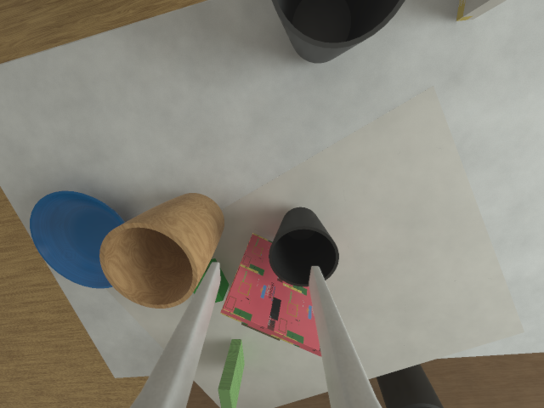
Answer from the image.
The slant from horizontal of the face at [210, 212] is 85 degrees.
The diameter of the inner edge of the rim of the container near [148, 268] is 8.2 centimetres.
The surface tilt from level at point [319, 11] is 0 degrees.
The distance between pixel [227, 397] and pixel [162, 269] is 20.2 centimetres.
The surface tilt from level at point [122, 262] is 89 degrees.
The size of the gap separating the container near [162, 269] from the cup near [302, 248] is 6.1 centimetres.
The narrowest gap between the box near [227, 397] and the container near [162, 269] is 17.1 centimetres.
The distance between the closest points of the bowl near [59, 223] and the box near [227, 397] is 18.7 centimetres.
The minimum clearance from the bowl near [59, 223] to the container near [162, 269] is 3.6 centimetres.
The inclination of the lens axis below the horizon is 70 degrees.
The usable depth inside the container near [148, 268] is 10.8 centimetres.
